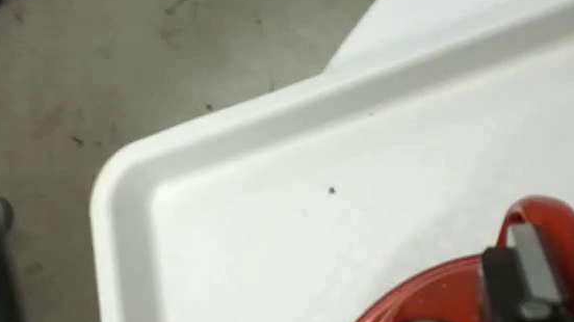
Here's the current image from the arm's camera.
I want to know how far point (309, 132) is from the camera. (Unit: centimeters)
Approximately 37.9 cm.
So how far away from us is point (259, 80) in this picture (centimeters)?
Approximately 141.5 cm.
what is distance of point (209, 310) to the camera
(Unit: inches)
Approximately 15.2 in.
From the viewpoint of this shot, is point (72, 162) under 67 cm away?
Nope.
